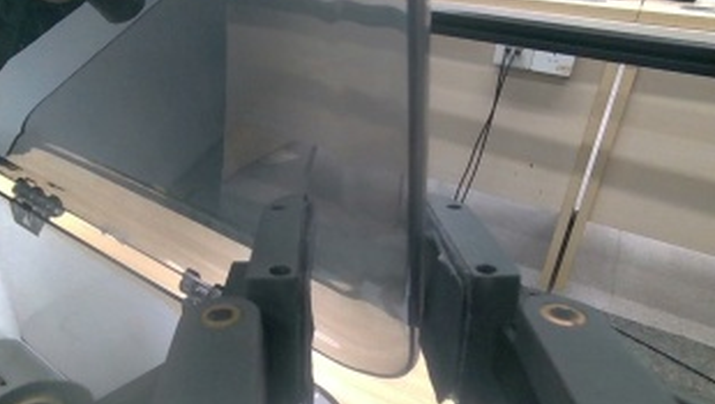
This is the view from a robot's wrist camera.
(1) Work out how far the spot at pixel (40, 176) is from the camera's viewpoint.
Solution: around 191 millimetres
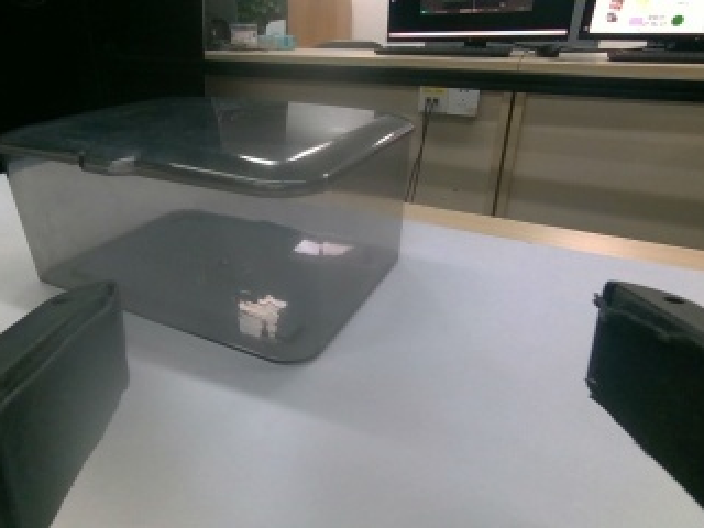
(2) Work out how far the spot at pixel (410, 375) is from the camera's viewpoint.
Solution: around 247 millimetres
